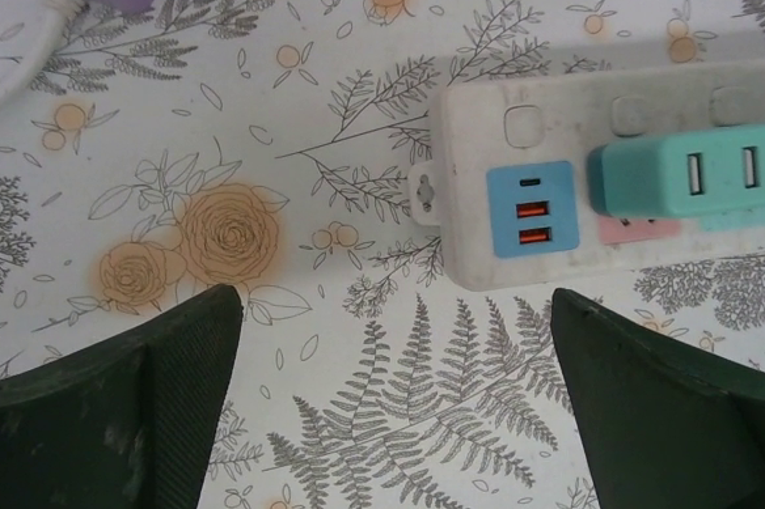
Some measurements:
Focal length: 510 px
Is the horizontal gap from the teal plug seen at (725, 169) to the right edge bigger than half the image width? no
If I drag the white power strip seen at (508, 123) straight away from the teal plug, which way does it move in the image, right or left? left
